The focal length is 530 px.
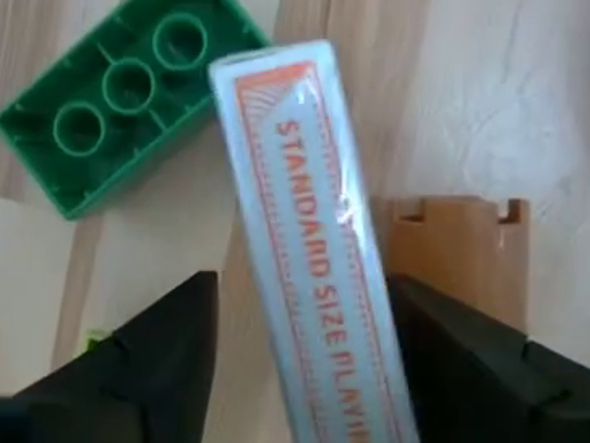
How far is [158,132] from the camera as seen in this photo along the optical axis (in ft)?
0.415

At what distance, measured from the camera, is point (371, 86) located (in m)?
0.142

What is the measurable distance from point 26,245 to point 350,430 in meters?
0.114

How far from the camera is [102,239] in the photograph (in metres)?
0.148

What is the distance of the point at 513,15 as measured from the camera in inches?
5.49

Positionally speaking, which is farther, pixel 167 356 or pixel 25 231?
pixel 25 231

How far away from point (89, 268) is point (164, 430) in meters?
0.092

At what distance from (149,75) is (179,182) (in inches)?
1.30

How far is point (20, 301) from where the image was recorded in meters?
0.150

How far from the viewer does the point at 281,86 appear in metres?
0.073

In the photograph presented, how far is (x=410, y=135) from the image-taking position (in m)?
0.143

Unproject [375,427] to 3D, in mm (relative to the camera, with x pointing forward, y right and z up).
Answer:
(78, 11, -30)

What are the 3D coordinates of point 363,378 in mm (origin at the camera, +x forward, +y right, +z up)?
(78, 10, -23)

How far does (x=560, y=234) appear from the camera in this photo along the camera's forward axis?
144 millimetres

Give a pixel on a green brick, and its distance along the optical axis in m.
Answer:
(128, 81), 0.125 m

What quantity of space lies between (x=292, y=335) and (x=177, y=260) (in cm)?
7.8

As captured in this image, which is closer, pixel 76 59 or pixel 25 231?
pixel 76 59

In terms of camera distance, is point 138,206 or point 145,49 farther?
point 138,206
